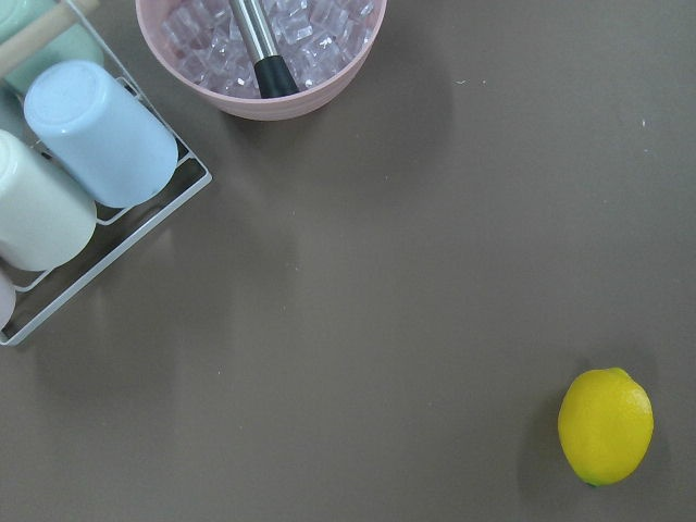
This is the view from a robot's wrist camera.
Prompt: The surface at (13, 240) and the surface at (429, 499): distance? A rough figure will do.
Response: approx. 14 in

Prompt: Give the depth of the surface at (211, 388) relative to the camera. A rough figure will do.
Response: approx. 17 in

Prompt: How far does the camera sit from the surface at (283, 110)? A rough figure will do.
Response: approx. 16 in

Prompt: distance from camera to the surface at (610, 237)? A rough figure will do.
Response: approx. 18 in

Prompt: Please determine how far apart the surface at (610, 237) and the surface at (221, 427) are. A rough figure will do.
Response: approx. 15 in

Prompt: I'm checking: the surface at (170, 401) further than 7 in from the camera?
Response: yes

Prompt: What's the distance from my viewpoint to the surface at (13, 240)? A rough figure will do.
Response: approx. 13 in

